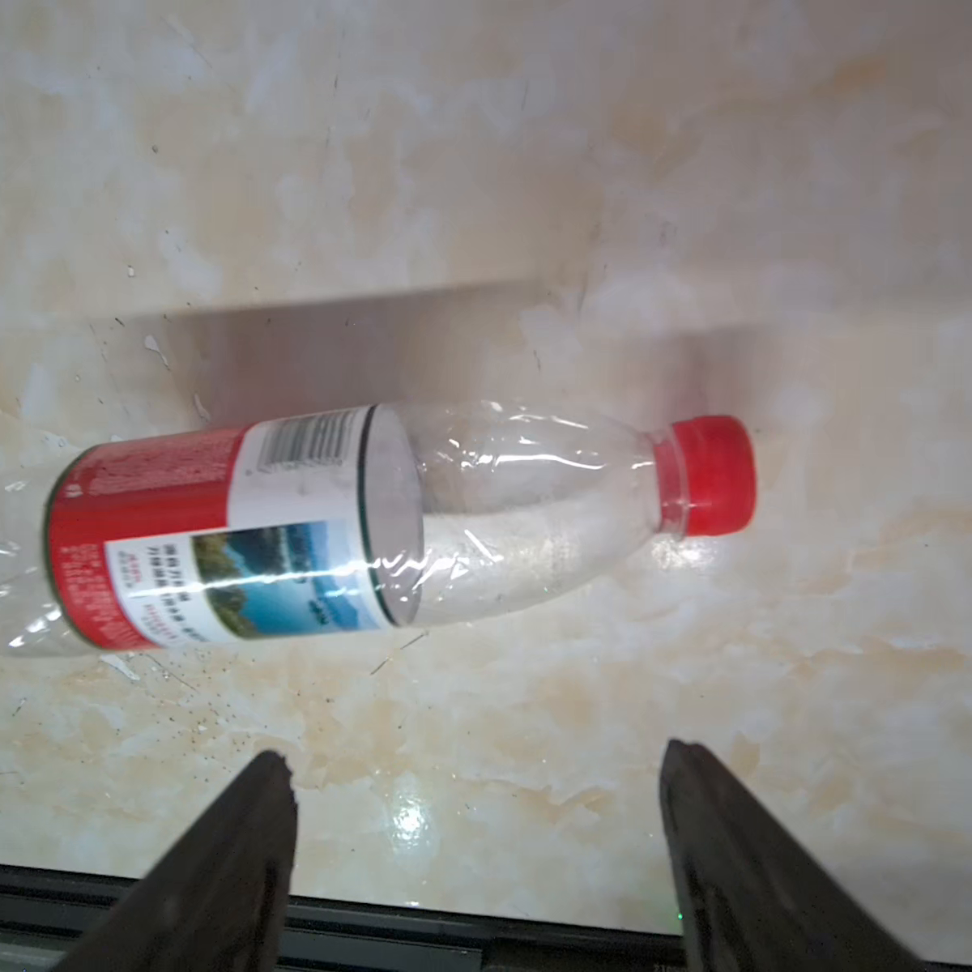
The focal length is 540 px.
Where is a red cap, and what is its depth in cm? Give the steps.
Location: (710, 436)
Edge pixels: (685, 479), (755, 470)
Size in the image = sqrt((755 - 685)**2 + (479 - 470)**2) = 71 px
True size ~ 1.9 cm
Depth = focal length * true size / size in the image = 540 * 1.9 / 71 = 14.5 cm
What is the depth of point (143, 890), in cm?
6.5
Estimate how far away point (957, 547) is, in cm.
17.9
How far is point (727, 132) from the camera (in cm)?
15.5
